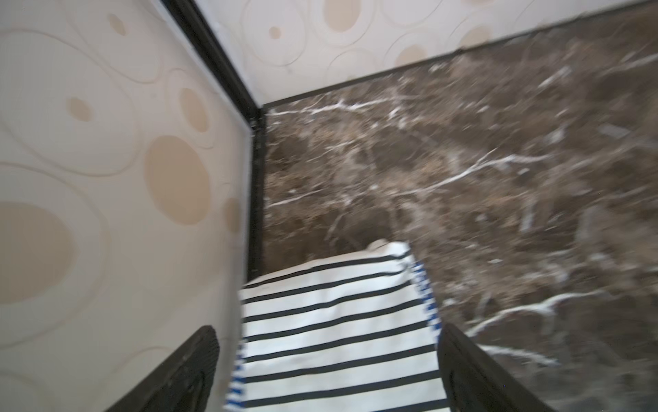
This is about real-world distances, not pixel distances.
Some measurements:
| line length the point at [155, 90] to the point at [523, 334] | 0.473 m |
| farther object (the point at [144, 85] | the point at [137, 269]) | The point at [144, 85] |
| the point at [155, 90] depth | 0.268 m |
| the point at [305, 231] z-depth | 0.330 m |
